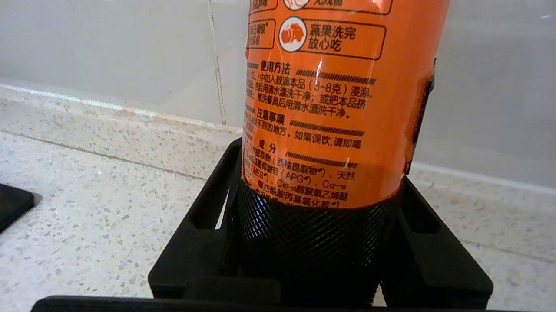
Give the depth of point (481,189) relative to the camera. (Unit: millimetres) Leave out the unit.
184
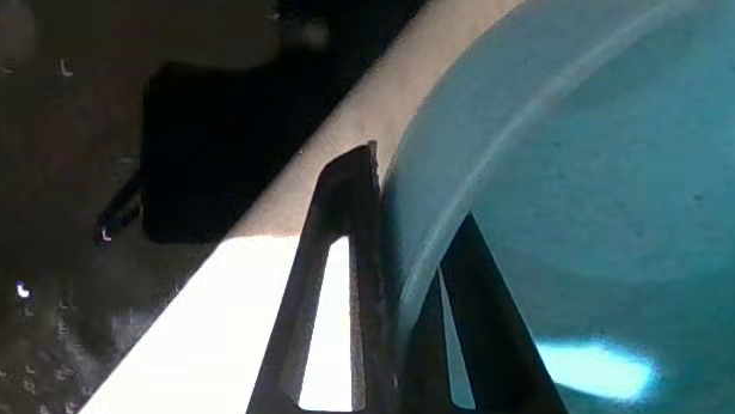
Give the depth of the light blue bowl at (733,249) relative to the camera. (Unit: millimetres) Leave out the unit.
165
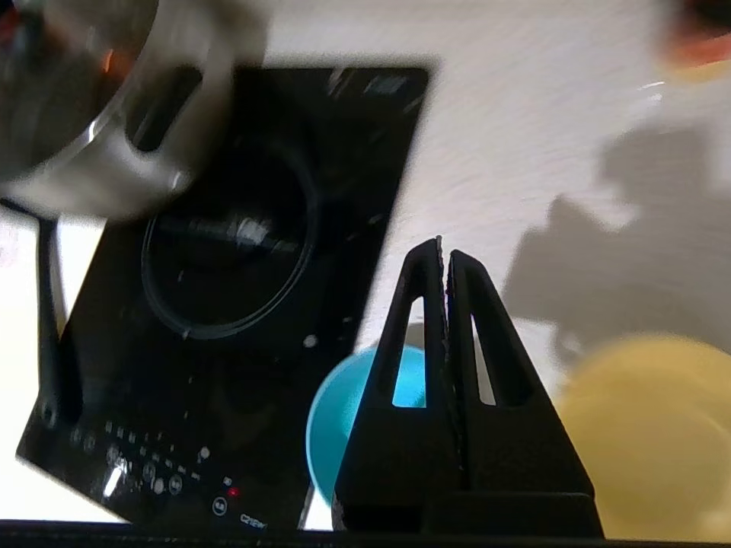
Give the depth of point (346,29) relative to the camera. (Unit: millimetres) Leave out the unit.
453
